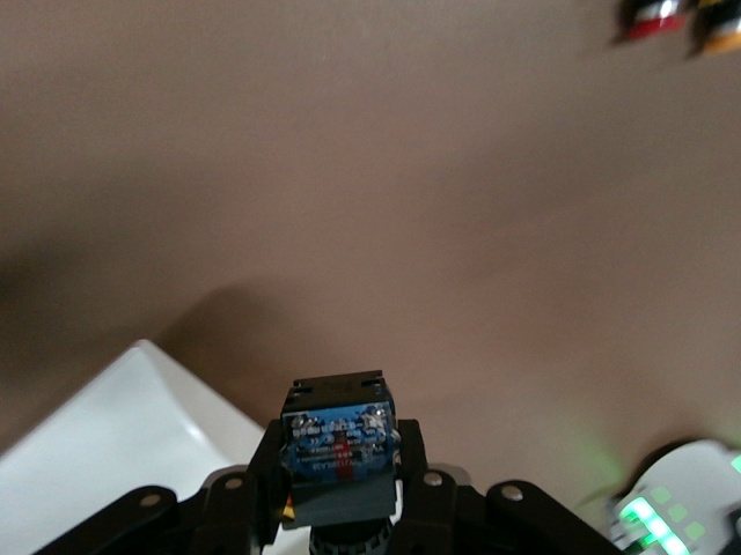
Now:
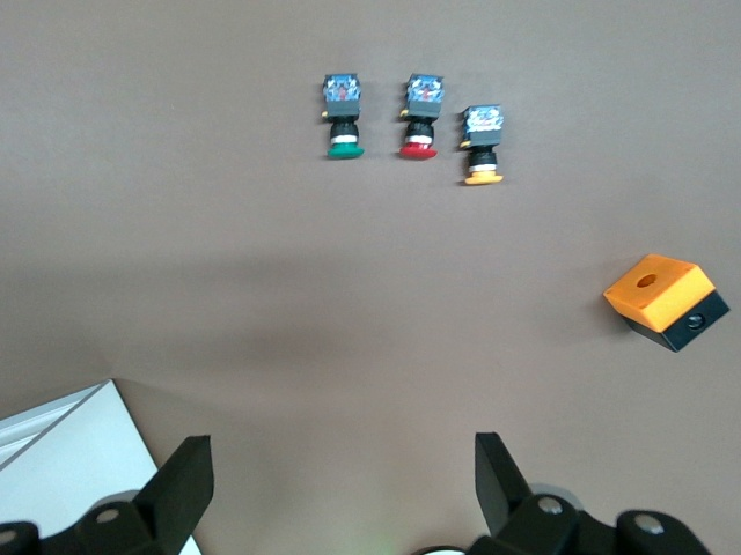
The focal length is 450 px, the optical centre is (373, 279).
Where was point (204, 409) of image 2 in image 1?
[440, 402]
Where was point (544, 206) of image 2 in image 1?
out of view
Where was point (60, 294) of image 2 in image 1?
[249, 343]
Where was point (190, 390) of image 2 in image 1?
[422, 389]
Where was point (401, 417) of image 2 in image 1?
[641, 334]
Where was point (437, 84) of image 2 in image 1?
out of view
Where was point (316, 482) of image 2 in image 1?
[562, 426]
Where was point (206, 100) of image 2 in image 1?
[372, 25]
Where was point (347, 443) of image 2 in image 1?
[590, 378]
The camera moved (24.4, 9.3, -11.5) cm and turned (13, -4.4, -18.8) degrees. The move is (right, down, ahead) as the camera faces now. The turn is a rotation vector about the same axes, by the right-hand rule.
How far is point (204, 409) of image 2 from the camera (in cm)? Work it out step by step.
In image 1: (440, 402)
Lens distortion: small
Corrected for the turn = (440, 402) rotated by (-13, 4.4, 18.8) degrees = (418, 545)
Shift in x = 418 - 204 = 214 px
Pixels from centre = 418 - 373 = 45 px
Depth = (focal length · move right - pixels from centre · move ahead) / shift = (450 · 24.4 - 45 · (-11.5)) / 214 = (10980 - (-517.5)) / 214 = 11497.5 / 214 = 53.7 cm
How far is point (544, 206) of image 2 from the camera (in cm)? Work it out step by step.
In image 1: out of view, so can't triangulate
Depth ≈ 49.8 cm
